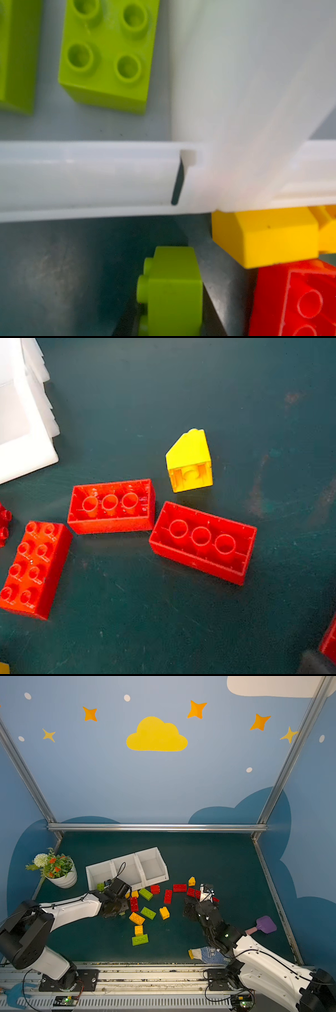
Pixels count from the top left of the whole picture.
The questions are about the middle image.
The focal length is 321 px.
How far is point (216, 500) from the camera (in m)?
0.250
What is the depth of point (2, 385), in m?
0.396
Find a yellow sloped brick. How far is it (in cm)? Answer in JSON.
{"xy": [189, 460], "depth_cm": 23.6}
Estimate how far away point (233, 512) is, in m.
0.241
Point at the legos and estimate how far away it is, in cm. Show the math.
Location: (37, 567)
Edge pixels: (14, 561), (60, 575)
Apparent span = sqrt((60 - 14)^2 + (575 - 561)^2) = 48 px
Actual span ≈ 3.6 cm
Depth = focal length * actual span / apparent span = 321 * 3.6 / 48 = 24.1 cm
